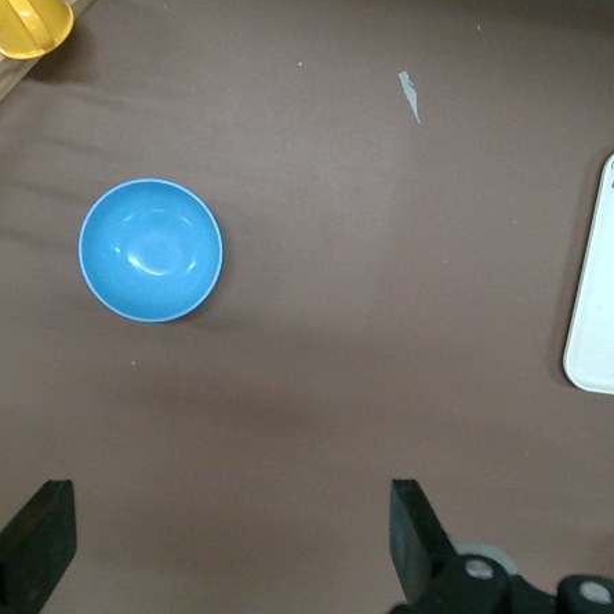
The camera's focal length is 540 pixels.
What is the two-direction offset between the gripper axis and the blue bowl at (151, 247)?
0.108m left, 0.071m up.
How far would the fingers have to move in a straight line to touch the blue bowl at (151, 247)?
Approximately 0.404m.
